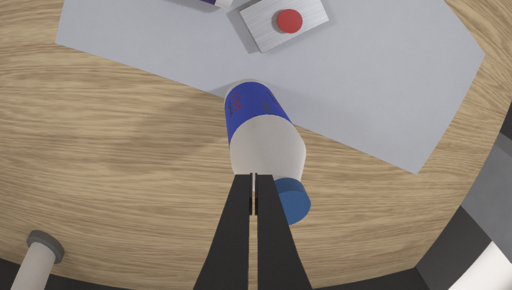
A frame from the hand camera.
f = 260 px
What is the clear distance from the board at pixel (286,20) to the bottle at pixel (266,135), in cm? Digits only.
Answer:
3.4
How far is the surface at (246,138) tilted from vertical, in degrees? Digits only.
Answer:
24
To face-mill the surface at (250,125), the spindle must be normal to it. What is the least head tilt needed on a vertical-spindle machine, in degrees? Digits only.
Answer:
90
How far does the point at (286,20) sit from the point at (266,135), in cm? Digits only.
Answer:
14.2
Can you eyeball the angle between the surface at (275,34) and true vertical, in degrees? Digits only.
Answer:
90
